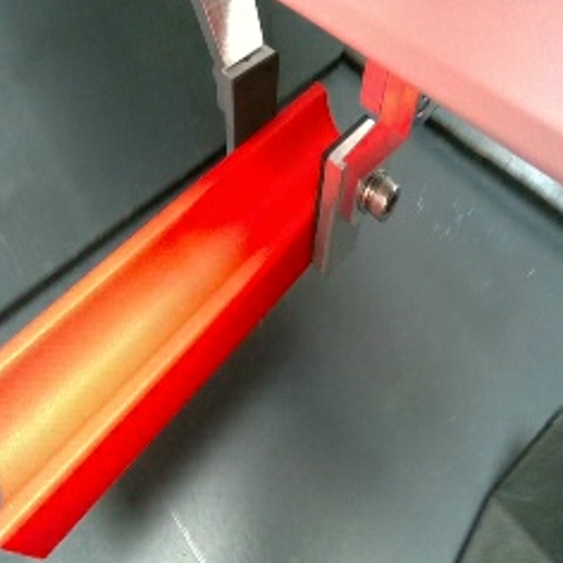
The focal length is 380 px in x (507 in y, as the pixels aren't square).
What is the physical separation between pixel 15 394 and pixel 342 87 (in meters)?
0.269

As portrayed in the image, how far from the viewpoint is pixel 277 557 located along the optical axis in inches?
5.98

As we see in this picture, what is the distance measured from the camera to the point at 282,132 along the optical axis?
14.2cm

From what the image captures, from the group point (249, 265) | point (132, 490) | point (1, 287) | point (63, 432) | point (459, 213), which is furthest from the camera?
point (459, 213)

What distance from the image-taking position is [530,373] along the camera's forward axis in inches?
7.74

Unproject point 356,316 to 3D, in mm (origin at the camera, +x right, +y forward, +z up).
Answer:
(40, 204, -14)

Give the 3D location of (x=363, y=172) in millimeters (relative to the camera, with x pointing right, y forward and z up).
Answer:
(25, 113, 24)

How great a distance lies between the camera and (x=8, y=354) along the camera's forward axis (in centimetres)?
9.3

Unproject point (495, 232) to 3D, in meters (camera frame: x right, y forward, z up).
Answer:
(0.133, 0.238, 0.023)

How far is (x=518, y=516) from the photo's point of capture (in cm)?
15.7

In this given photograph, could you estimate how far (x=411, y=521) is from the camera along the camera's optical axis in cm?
16.2

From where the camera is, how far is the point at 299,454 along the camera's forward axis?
0.170m

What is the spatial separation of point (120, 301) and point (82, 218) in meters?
0.117

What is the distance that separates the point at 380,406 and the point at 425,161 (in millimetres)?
144

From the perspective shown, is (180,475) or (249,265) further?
(180,475)

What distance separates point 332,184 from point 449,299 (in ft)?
0.439

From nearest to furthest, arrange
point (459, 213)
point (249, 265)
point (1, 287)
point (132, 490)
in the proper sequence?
point (249, 265)
point (132, 490)
point (1, 287)
point (459, 213)

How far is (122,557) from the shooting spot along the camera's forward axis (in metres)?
0.147

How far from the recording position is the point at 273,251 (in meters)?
0.120

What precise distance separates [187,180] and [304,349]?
0.369 feet

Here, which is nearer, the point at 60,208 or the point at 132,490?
the point at 132,490

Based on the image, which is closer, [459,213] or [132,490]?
[132,490]

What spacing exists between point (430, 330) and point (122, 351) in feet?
0.526
